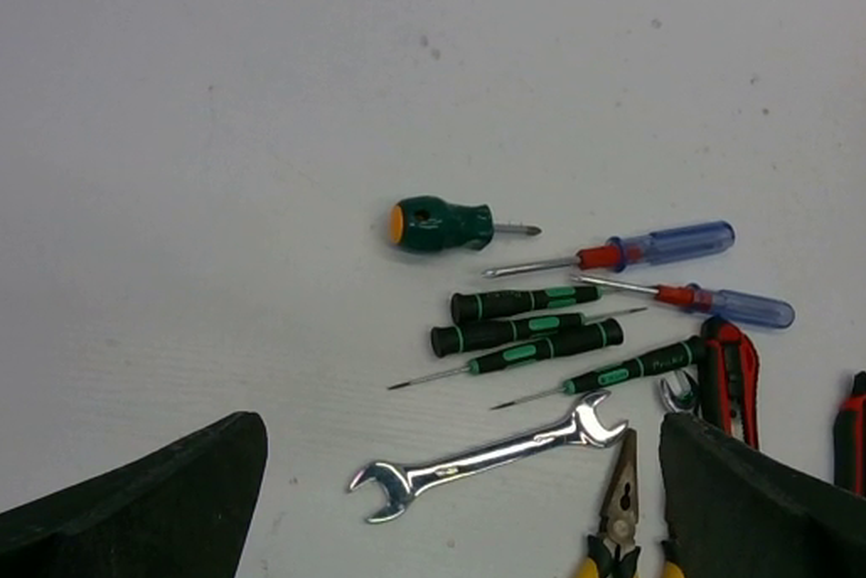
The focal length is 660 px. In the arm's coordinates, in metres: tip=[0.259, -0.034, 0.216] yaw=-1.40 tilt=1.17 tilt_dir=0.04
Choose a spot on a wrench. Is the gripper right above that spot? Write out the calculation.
Wrench: at (405, 482)
Where the gripper would land: (357, 485)
Error right in the image: about 0.025 m
Error up in the image: about 0.002 m
Image right, in the arm's axes = (cos(yaw), sin(yaw)) = (cos(-1.40), sin(-1.40)) = (0.170, -0.985)
Image up, in the arm's axes = (-sin(yaw), cos(yaw)) = (0.985, 0.170)
Move = error right * image right + error up * image up = 0.025 * (0.170, -0.985) + 0.002 * (0.985, 0.170) = (0.006, -0.024) m
New position = tip + move = (0.259, -0.034) + (0.006, -0.024) = (0.265, -0.058) m
Distance to move = sqrt(0.006^2 + (-0.024)^2) = 0.025 m
Lined up (within 0.02 m)? 0.025 >= 0.02, so no
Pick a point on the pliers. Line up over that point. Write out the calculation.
Pliers: at (610, 550)
Where the gripper would land: (357, 485)
Error right in the image: about 0.143 m
Error up in the image: about -0.035 m
Image right, in the arm's axes = (cos(yaw), sin(yaw)) = (cos(-1.40), sin(-1.40)) = (0.170, -0.985)
Image up, in the arm's axes = (-sin(yaw), cos(yaw)) = (0.985, 0.170)
Move = error right * image right + error up * image up = 0.143 * (0.170, -0.985) + (-0.035) * (0.985, 0.170) = (-0.010, -0.147) m
New position = tip + move = (0.259, -0.034) + (-0.010, -0.147) = (0.249, -0.181) m
Distance to move = sqrt((-0.010)^2 + (-0.147)^2) = 0.147 m
Lined up already (within 0.02 m)? 0.147 >= 0.02, so no
